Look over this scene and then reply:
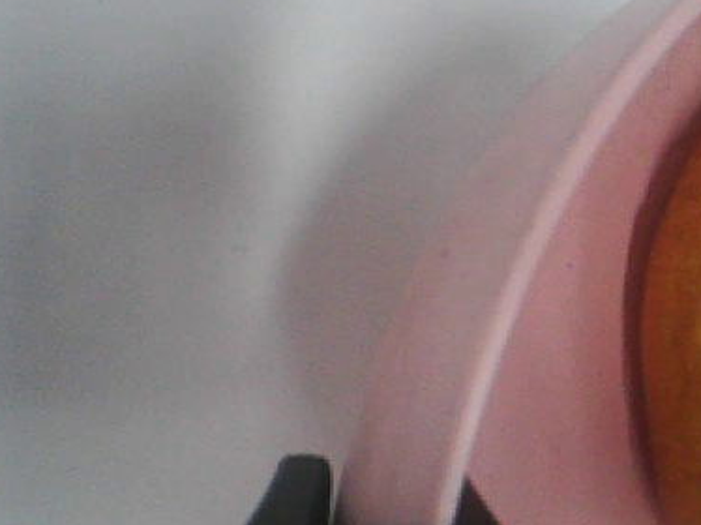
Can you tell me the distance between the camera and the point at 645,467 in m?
0.15

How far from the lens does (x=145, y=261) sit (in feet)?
0.55

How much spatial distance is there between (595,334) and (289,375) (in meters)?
0.06

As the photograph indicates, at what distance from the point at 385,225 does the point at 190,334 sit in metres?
0.04

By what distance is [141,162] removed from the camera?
166 millimetres

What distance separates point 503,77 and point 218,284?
7.8 cm

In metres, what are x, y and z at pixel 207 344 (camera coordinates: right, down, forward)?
(-0.026, 0.015, 0.173)

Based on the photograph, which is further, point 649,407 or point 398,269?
point 398,269

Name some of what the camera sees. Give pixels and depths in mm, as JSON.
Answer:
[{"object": "round pink plate", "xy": [516, 374], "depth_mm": 133}]

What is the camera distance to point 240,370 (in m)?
0.18

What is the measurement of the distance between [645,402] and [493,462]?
0.103 ft

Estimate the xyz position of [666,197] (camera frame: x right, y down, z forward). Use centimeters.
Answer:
(5.0, -1.0, 14.8)

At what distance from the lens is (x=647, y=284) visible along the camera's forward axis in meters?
0.15

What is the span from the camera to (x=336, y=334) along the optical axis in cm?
18.6

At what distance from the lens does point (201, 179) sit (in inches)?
6.70

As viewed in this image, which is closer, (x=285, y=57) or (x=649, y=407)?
(x=649, y=407)

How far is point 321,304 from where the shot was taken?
184mm
